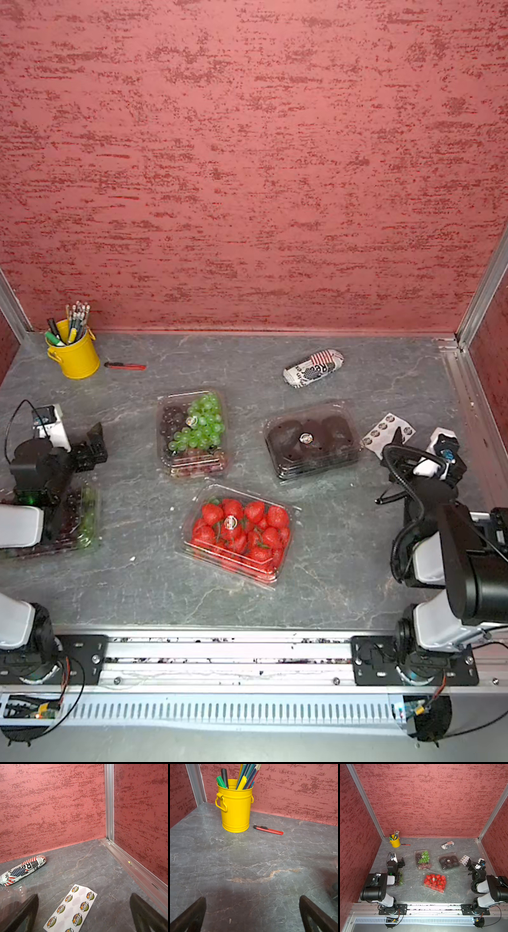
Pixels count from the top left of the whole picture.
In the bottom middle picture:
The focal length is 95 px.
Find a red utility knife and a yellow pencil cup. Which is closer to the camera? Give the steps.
Red utility knife: pixel (268, 830), depth ≈ 31.7 cm
Yellow pencil cup: pixel (235, 807), depth ≈ 24.4 cm
Depths: 24.4 < 31.7
Closer to the camera: yellow pencil cup
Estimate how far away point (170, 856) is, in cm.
21.8
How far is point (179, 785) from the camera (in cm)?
32.3
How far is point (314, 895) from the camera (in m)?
0.192
